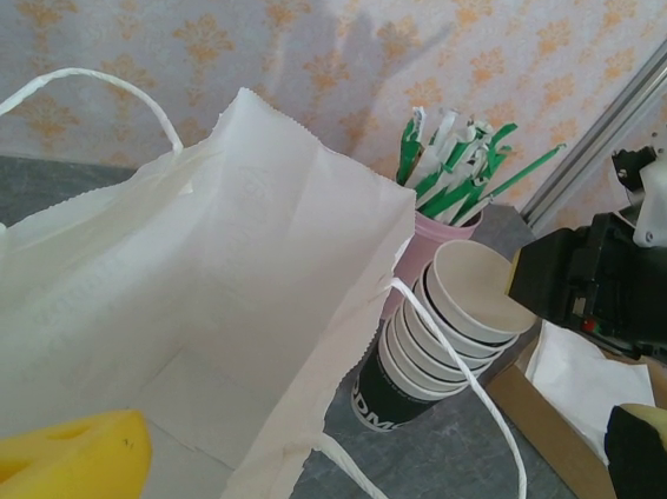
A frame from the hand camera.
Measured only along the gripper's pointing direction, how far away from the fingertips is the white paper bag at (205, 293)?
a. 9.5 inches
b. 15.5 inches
a.
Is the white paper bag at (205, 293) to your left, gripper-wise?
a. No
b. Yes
b.
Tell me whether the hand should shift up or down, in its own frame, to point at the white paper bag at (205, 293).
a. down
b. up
a.
